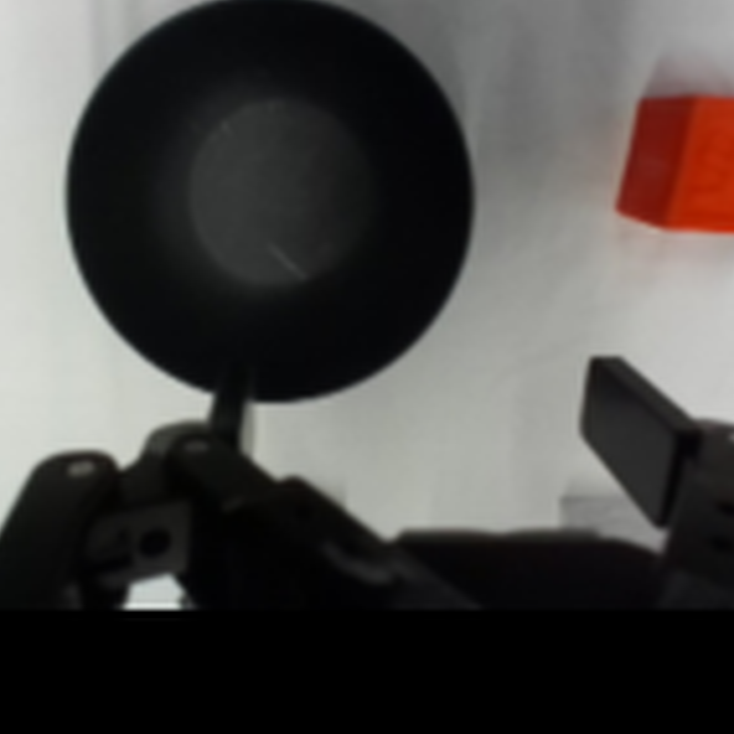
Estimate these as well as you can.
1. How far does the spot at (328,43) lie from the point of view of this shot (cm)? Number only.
25.3
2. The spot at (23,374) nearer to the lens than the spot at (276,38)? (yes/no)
No
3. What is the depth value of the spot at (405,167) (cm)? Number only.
28.9
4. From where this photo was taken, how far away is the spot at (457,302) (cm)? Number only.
33.2
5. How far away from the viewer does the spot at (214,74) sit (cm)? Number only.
27.3
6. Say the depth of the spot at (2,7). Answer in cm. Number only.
27.5
